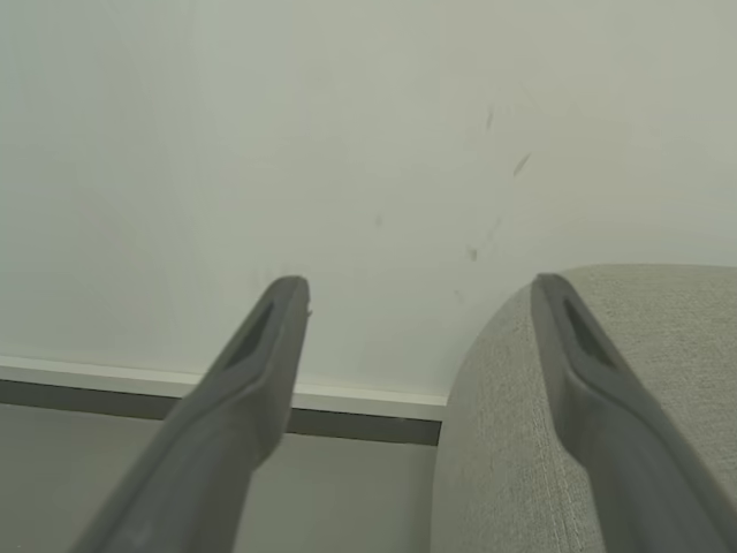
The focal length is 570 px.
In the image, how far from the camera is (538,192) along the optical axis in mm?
464

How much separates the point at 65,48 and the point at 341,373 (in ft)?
1.246

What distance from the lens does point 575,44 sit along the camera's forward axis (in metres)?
0.405

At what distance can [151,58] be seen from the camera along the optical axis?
469 millimetres

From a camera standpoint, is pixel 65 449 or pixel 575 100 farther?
pixel 65 449

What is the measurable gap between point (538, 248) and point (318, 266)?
206 millimetres

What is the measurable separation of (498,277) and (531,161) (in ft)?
0.372

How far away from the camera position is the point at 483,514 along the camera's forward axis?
253mm

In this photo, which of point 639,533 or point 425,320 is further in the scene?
point 425,320

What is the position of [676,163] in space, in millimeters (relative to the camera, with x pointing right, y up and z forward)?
(256, 95, 431)

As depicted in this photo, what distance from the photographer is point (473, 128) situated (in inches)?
17.66

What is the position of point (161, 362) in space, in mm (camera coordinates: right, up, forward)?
(-220, -92, 624)

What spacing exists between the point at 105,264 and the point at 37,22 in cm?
21.8

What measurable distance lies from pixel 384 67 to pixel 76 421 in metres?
0.528

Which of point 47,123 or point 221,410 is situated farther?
point 47,123

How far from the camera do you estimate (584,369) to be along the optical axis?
0.078 m

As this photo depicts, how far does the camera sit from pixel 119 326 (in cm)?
60.8

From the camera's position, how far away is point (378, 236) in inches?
20.08

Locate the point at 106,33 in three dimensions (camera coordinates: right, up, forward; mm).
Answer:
(-208, 194, 466)

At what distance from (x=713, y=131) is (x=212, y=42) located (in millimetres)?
408

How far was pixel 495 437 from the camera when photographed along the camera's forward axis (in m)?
0.277

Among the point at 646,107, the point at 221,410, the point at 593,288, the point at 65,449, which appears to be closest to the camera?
the point at 221,410

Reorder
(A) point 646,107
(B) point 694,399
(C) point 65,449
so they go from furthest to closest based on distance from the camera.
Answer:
(C) point 65,449 > (A) point 646,107 > (B) point 694,399
